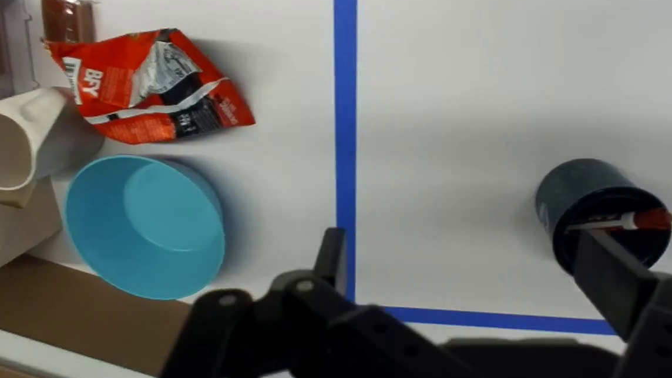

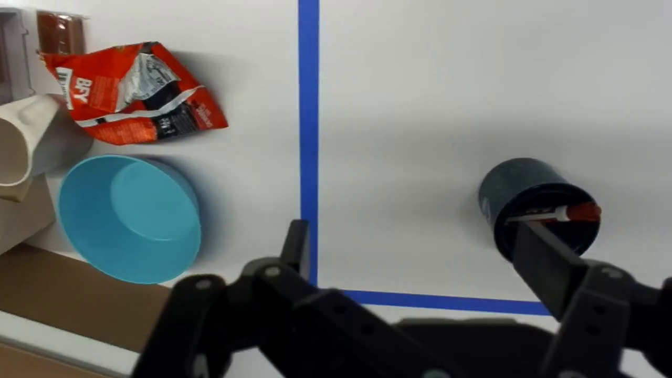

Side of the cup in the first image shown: right.
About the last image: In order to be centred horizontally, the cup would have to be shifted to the left.
